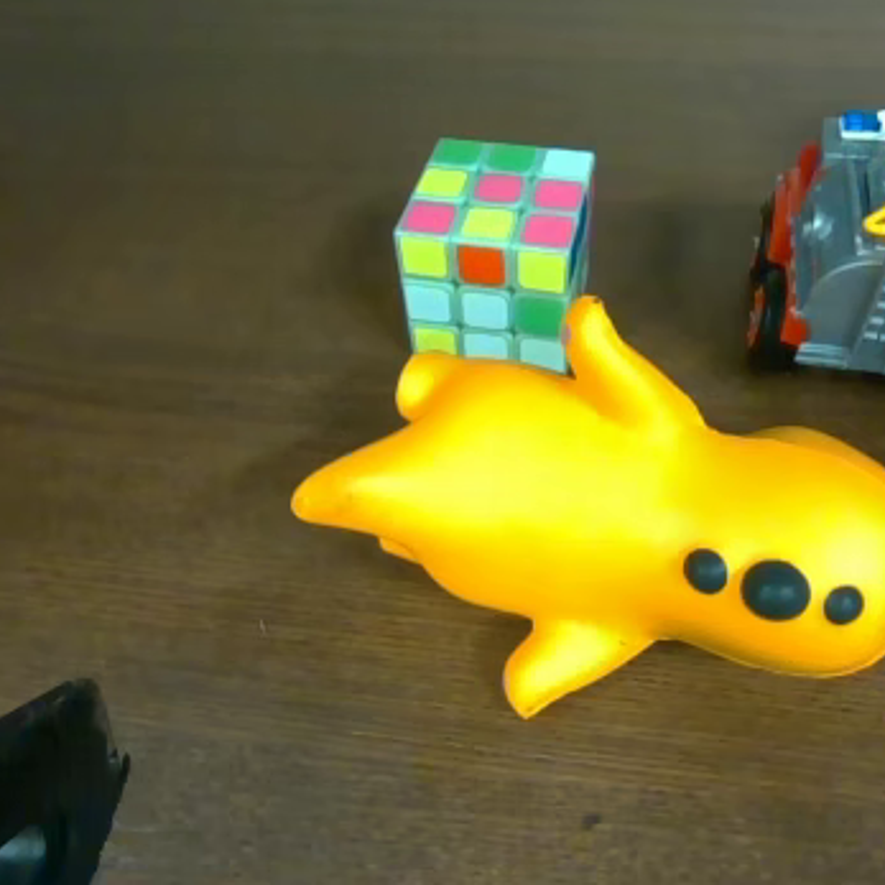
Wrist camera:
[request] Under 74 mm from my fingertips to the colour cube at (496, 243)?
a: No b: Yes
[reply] a: No
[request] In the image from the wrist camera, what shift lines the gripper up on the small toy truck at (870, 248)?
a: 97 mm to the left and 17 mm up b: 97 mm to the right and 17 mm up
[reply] b: 97 mm to the right and 17 mm up
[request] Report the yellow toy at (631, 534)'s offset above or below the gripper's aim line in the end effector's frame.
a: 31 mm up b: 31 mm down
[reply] b: 31 mm down
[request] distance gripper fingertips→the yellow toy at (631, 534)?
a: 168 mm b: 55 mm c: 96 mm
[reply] c: 96 mm
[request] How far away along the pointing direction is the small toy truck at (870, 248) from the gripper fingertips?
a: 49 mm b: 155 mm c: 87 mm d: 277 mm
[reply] b: 155 mm
